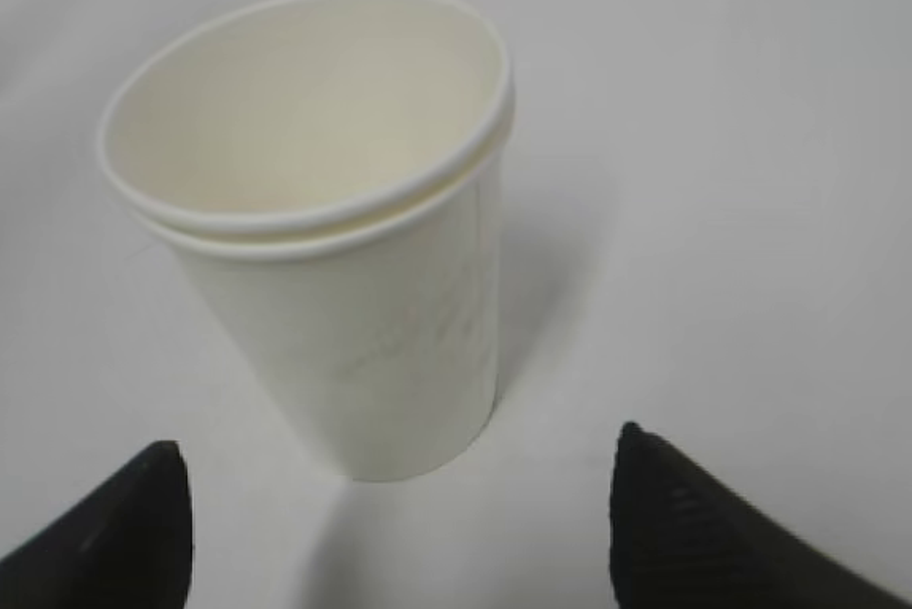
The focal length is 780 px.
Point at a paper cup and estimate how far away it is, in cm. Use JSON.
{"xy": [305, 145], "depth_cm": 18.2}
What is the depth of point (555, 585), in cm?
16.1
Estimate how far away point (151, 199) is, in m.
0.12
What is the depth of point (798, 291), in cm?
20.3
